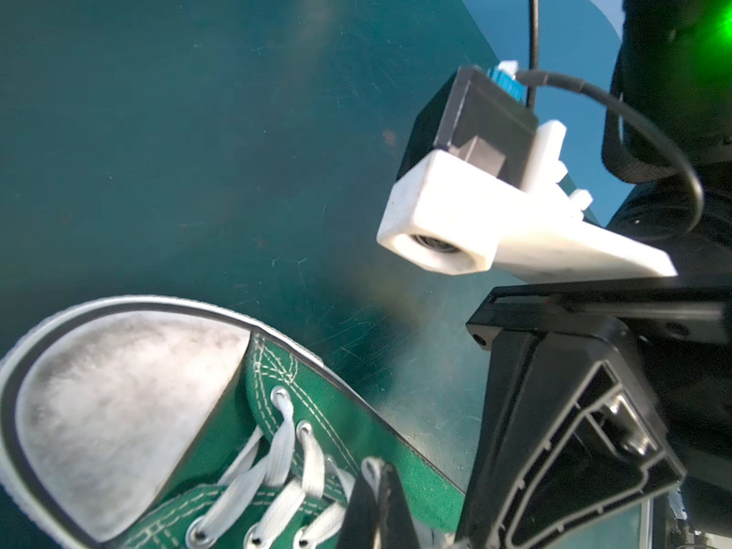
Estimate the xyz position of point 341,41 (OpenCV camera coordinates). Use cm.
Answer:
(-1.9, -17.1, 25.7)

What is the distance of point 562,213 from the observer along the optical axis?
89 millimetres

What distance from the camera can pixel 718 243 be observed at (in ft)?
0.380

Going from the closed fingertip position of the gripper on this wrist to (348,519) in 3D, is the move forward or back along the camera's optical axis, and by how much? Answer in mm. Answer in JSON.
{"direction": "back", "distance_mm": 22}

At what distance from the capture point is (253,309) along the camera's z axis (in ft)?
0.519

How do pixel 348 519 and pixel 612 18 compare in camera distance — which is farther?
pixel 612 18

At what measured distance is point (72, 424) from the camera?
0.278ft

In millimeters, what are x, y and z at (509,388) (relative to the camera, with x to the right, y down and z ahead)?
(56, 42, 115)

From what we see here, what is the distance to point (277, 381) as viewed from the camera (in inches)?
4.70

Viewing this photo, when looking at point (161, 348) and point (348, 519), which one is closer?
point (348, 519)

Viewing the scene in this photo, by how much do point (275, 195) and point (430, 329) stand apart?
0.131 metres

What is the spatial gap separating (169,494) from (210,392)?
0.029 meters

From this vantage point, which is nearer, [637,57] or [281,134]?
[637,57]

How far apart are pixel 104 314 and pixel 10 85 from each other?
0.113m

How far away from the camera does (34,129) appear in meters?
0.135

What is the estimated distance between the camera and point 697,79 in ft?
0.347

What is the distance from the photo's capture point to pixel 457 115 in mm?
85

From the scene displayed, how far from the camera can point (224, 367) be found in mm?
110

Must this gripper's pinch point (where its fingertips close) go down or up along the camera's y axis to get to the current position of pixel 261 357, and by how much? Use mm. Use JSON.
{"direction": "up", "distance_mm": 27}

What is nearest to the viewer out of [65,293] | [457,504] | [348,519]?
[348,519]

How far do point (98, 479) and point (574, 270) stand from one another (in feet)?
0.539

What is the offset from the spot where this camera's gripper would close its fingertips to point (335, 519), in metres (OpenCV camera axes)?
(-0.013, 0.030, 0.021)

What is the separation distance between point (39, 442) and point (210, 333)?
48 mm

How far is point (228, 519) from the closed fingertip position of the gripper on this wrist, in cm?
4.8

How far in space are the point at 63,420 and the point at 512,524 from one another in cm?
14.1

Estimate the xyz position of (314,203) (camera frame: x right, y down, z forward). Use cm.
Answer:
(-3.2, -4.0, 19.7)

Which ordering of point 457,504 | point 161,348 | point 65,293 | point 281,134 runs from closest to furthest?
point 161,348, point 65,293, point 457,504, point 281,134
